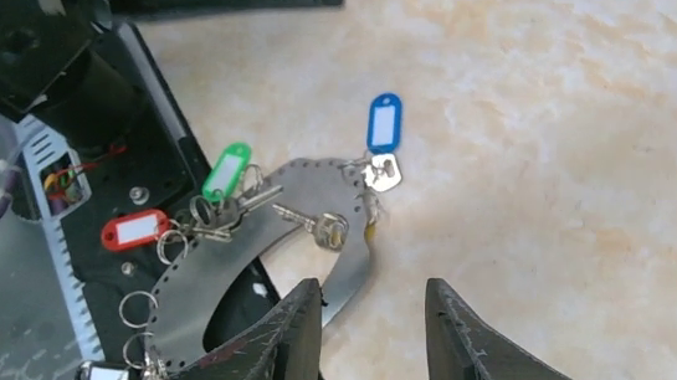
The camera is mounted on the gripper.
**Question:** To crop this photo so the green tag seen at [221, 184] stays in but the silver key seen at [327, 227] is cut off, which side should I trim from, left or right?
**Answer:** Right.

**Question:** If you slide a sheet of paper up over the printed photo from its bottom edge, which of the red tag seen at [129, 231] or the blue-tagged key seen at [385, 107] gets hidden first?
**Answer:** The red tag.

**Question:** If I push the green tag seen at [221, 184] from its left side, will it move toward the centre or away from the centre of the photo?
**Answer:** Toward the centre.

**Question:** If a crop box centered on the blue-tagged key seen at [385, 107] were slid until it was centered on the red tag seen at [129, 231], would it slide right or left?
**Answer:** Left.

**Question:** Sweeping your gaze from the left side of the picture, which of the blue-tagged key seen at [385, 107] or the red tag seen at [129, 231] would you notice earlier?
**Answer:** The red tag.

